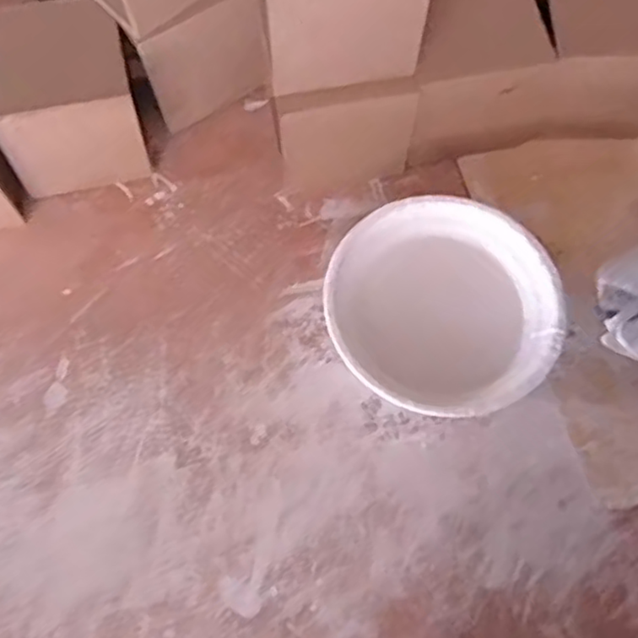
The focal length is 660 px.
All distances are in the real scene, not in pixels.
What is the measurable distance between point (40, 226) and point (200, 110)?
7.08 inches

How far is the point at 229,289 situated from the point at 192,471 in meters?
0.153

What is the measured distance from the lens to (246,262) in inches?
22.43

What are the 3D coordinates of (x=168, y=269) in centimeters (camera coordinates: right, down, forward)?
(-13.1, -4.3, 56.6)

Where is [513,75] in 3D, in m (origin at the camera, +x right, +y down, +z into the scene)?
(0.153, -0.193, 0.521)

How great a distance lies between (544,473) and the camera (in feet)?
1.668

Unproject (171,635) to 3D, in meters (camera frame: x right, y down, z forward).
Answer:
(-0.102, 0.217, 0.465)

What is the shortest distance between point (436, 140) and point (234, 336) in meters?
0.243

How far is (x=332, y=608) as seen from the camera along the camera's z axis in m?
0.472

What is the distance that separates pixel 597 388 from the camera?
0.529 meters

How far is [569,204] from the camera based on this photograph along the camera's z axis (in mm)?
604

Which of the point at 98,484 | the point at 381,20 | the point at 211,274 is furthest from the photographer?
the point at 211,274

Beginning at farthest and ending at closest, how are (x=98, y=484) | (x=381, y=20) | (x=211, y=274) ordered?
(x=211, y=274)
(x=98, y=484)
(x=381, y=20)

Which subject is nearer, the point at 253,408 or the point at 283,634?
the point at 283,634

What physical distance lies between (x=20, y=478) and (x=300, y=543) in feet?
0.706

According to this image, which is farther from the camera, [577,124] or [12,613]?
[577,124]

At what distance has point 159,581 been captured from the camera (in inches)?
18.65

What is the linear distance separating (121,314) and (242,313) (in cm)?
10.1

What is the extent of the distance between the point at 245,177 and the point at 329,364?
0.191 m

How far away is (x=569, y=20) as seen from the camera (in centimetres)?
51.5

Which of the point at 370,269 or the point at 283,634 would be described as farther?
the point at 370,269

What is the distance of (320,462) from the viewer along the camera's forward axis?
50.7 cm

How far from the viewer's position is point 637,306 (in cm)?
38.8
